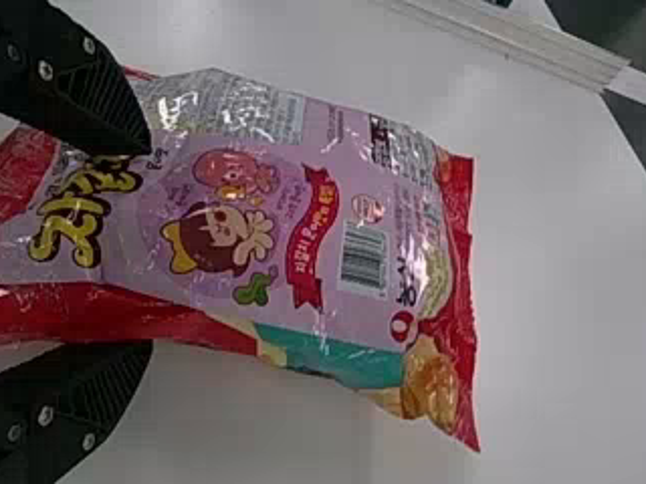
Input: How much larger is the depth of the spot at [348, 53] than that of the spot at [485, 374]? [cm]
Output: approx. 16.5 centimetres
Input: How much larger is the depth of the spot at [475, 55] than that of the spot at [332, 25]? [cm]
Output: approx. 7.6 centimetres
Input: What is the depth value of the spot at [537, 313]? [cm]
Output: approx. 29.5 centimetres
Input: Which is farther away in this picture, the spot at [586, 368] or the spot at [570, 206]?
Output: the spot at [570, 206]
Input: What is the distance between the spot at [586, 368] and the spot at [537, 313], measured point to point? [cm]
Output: approx. 4.2 centimetres
